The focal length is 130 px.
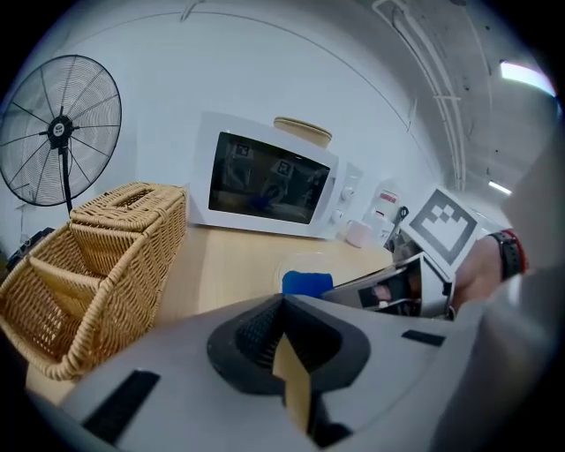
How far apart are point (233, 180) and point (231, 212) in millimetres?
74

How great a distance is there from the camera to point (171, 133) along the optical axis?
2.083ft

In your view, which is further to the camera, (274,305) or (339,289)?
(339,289)

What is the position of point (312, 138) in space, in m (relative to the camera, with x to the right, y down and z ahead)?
(0.079, -0.234, 0.307)

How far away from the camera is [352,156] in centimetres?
111.5

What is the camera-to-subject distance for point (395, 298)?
9.6cm

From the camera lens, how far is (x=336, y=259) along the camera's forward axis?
35.7 centimetres

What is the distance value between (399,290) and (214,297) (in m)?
0.218

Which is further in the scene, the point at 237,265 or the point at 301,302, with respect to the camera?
the point at 237,265

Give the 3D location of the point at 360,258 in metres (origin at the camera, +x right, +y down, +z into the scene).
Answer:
(0.267, 0.106, 0.410)

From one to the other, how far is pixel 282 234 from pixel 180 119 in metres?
1.025

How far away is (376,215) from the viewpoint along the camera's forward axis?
1381mm

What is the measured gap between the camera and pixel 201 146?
0.216m

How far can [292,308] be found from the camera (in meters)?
0.091

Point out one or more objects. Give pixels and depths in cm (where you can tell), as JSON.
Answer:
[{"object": "wicker organiser", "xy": [84, 265]}, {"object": "blue cloth", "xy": [306, 283], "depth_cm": 16.2}, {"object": "white microwave", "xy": [269, 185], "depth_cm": 30.1}]

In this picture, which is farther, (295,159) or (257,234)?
(257,234)

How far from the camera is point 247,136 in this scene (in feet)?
0.771

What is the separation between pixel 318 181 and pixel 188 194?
31.0 cm
